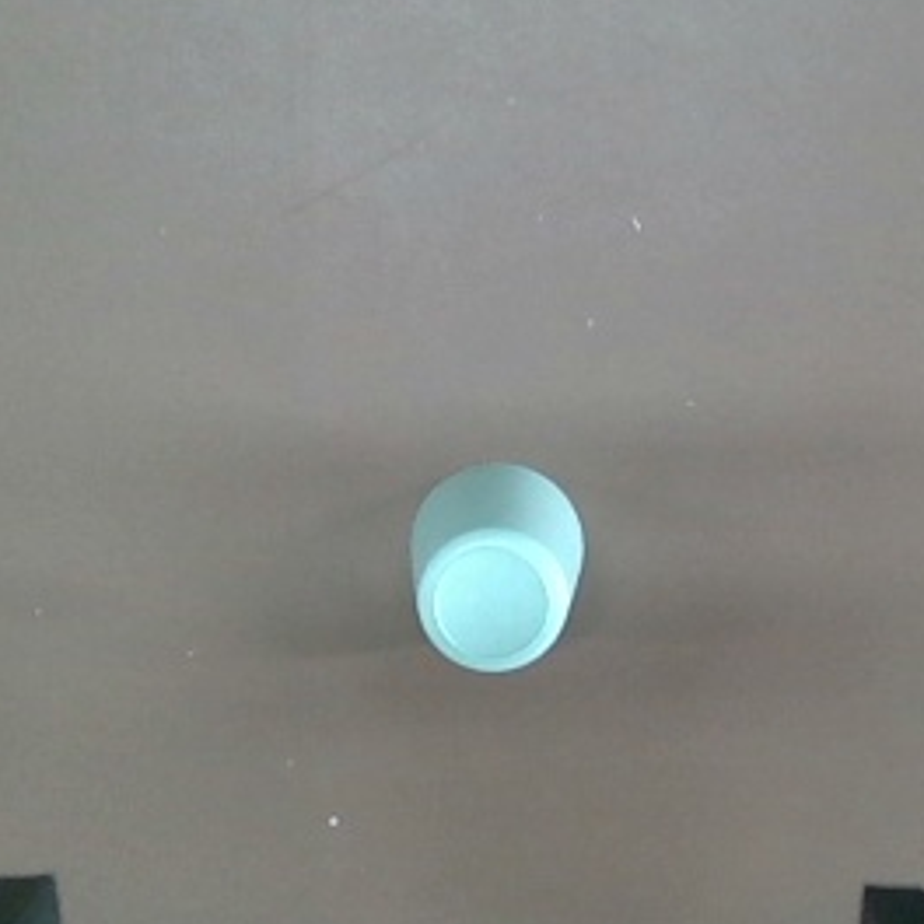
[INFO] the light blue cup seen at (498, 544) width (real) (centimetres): 6.4
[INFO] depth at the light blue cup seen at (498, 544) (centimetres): 50.2
